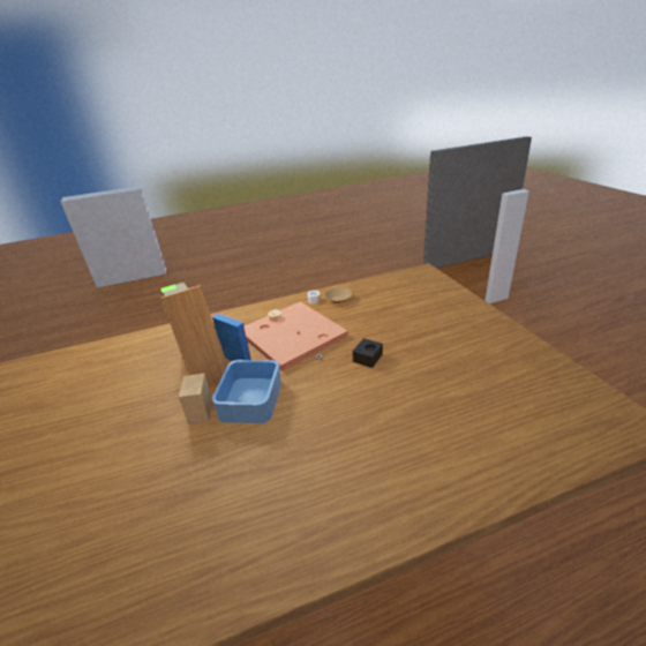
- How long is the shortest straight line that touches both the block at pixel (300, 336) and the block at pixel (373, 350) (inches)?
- 2.7 inches.
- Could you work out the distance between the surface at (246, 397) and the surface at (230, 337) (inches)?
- 6.2 inches.
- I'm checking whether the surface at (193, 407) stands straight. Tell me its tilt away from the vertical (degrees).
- 0 deg.
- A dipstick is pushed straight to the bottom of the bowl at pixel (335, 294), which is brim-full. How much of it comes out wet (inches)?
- 0.7 inches.
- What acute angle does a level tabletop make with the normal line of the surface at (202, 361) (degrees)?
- 22 deg.
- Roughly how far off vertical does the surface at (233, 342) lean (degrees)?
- 0 deg.
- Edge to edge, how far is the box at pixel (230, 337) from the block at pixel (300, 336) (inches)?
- 1.5 inches.
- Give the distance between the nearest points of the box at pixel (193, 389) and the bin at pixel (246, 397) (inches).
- 0.7 inches.
